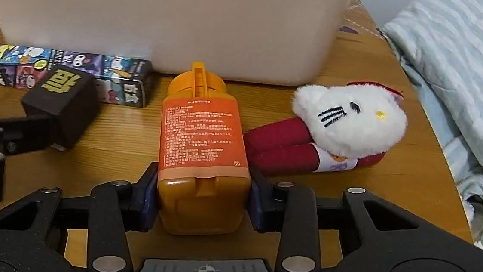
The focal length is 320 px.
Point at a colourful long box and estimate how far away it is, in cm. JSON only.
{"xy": [126, 81], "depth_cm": 20.1}
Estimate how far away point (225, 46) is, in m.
0.21
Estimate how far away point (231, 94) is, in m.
0.23
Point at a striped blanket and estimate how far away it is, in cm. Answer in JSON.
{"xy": [432, 42], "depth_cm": 27.3}
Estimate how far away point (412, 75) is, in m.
0.29
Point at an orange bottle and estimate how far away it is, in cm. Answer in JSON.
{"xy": [203, 178], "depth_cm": 10.6}
